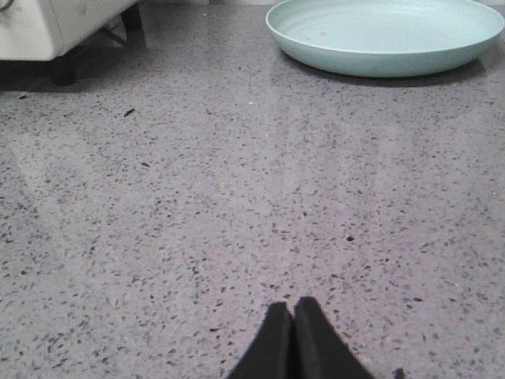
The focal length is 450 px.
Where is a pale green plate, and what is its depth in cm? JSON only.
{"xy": [384, 36], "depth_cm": 42.9}
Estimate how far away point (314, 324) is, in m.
0.098
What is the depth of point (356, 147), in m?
0.274
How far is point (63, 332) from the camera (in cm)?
16.8
